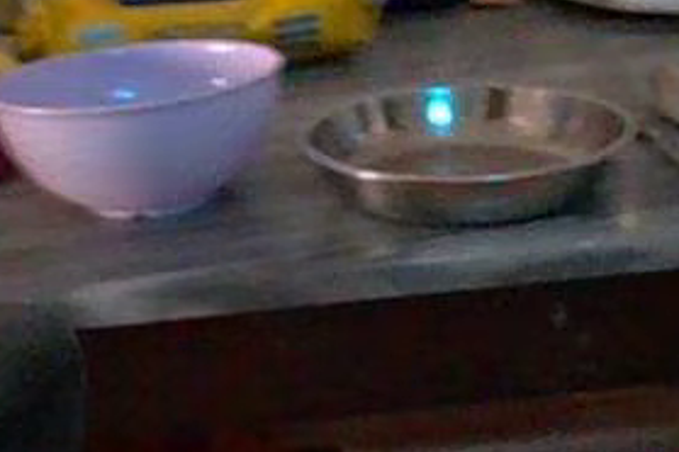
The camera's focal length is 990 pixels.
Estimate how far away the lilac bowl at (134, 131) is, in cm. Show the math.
Real span ≈ 12.1 cm
Edges: (5, 149), (273, 113)
Span in pixels = √((273 - 5)² + (149 - 113)²) = 270 px
Distance from the camera = focal length · real span / span in pixels = 990 · 12.1 / 270 = 44.4 cm
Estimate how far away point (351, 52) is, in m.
0.755
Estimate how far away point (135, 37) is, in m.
0.674
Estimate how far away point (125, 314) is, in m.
0.408
